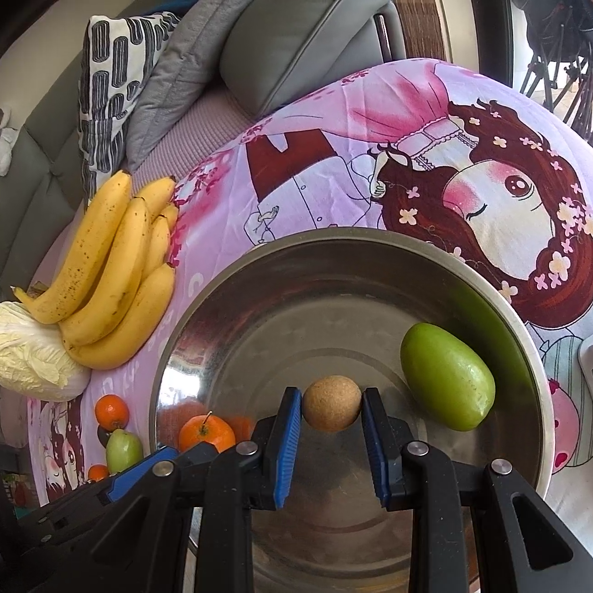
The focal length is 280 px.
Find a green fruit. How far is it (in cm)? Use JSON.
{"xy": [450, 382], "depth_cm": 11.0}
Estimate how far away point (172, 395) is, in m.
0.168
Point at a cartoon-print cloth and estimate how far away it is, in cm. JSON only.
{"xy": [430, 151], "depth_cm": 17.5}
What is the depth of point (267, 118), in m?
0.275
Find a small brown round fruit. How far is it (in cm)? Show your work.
Pixel: (331, 402)
Edges: (331, 375), (331, 432)
Size in pixels = 432 - 375 = 57 px
Physical size ≈ 2.5 cm
Depth = focal length * physical size / size in pixels = 280 * 2.5 / 57 = 12.3 cm
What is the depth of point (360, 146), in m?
0.203
